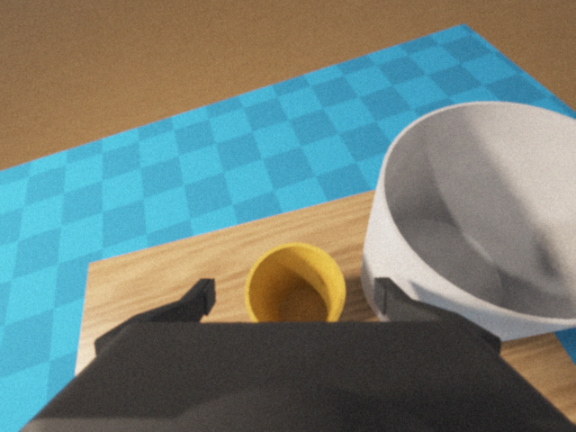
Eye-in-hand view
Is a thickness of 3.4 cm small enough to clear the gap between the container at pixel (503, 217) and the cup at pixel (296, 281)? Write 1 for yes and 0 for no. 0
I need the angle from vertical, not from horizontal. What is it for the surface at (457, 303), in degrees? Roughly 0 deg.
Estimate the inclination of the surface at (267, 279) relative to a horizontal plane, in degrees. Roughly 83 deg.
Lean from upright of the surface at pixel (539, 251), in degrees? Roughly 1 deg.
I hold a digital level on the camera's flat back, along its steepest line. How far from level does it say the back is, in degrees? Roughly 30 deg.
